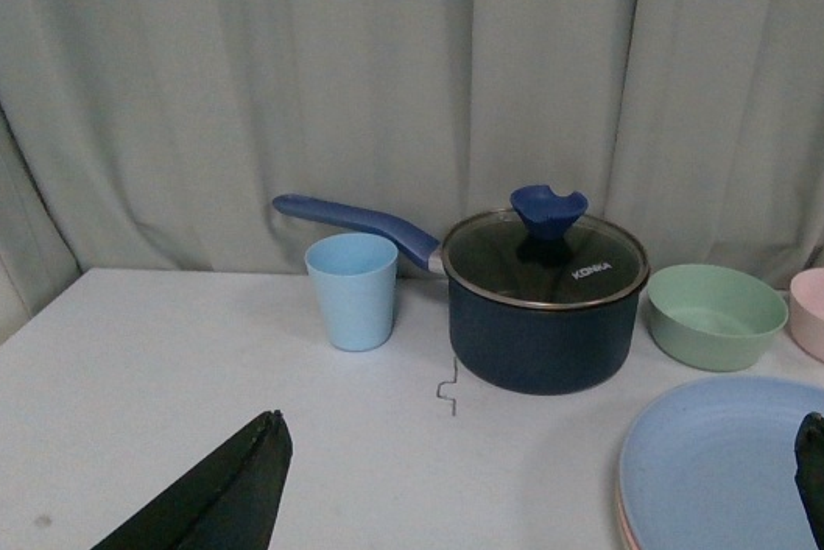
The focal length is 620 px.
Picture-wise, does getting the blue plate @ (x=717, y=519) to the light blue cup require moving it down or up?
up
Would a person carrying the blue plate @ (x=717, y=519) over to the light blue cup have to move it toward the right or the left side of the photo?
left
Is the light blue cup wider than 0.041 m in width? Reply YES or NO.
YES
